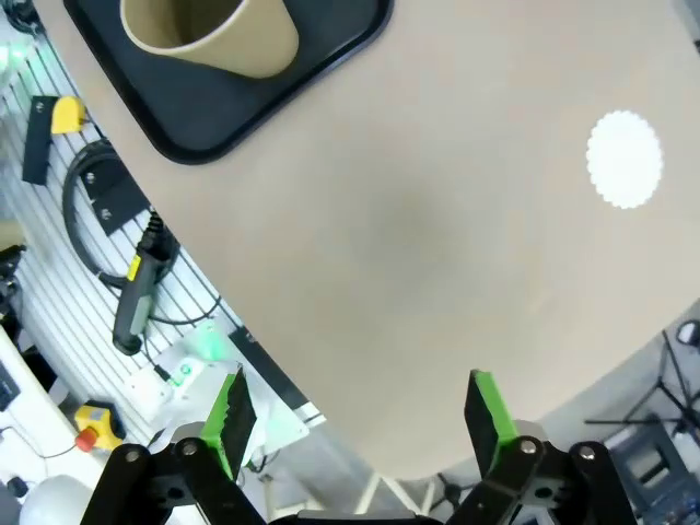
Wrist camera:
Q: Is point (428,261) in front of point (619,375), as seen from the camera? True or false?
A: True.
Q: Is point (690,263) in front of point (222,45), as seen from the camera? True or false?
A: False.
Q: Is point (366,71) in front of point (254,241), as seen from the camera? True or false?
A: True.
